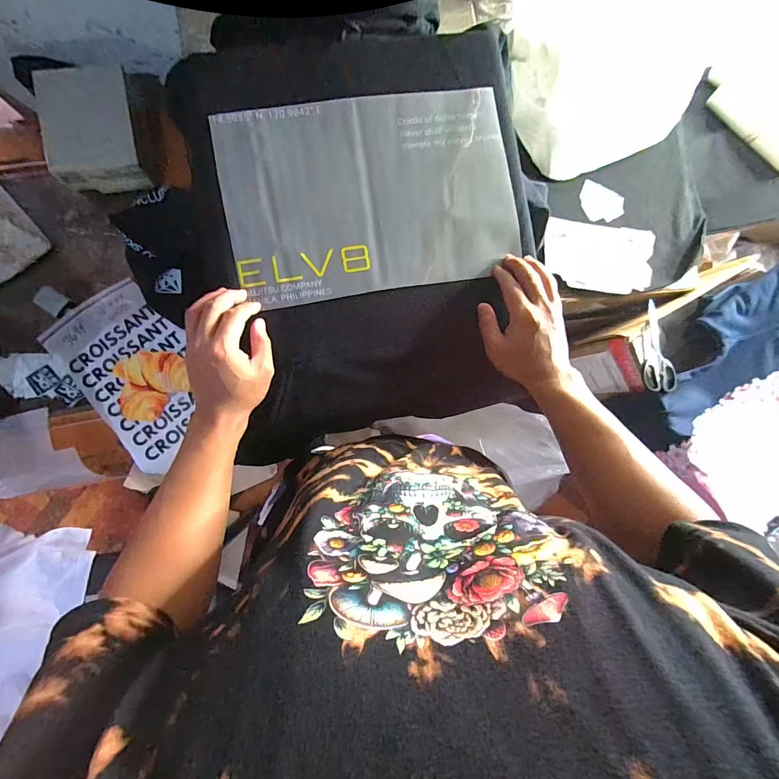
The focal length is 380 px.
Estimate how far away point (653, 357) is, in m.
0.720
